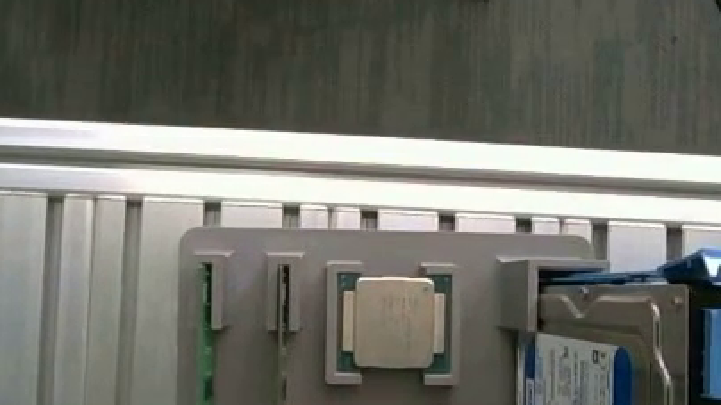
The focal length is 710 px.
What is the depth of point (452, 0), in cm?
121.9
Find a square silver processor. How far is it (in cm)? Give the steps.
Pixel: (391, 318)
Opposite edges: (343, 322), (443, 322)
Size in the image = 443 − 343 = 100 px
True size ≈ 4.8 cm
Distance = focal length × true size ÷ size in the image = 710 × 4.8 ÷ 100 = 34.1 cm
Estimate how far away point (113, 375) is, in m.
0.353
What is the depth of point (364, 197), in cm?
36.0
